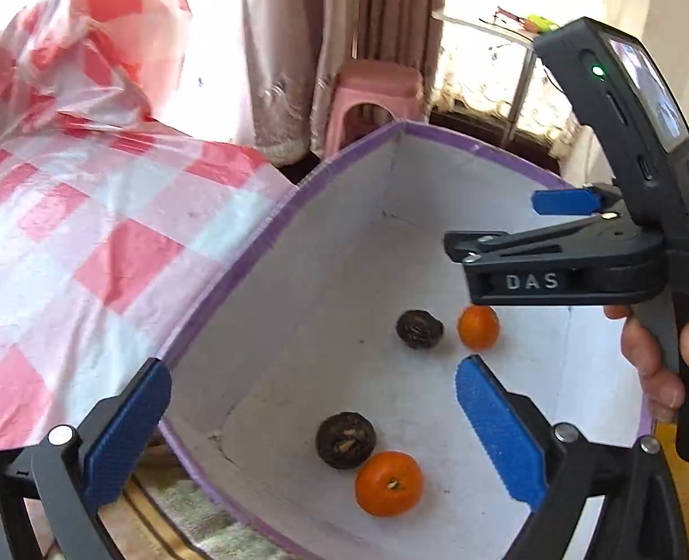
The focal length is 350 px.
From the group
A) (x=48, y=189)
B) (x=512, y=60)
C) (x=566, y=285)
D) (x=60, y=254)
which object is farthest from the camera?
(x=512, y=60)

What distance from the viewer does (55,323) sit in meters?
0.143

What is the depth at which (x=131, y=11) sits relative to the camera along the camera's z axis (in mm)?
215

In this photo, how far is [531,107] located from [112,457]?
6.227ft

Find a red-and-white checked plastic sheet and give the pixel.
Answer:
(5, 242)

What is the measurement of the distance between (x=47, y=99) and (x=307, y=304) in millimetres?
394

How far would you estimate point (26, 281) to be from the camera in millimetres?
155

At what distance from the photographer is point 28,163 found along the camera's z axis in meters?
0.236

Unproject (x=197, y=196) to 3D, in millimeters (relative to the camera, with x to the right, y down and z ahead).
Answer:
(-97, -55, 211)

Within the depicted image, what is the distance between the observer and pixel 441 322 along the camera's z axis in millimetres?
300

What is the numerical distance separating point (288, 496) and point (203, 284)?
0.152 meters

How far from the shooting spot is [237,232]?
195mm

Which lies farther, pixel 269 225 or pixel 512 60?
pixel 512 60

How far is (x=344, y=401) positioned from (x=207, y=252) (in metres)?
0.147

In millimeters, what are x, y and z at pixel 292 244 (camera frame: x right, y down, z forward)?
(-34, -24, 228)

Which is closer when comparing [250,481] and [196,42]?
[250,481]

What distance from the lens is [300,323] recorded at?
0.288m

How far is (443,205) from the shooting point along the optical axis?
339 millimetres
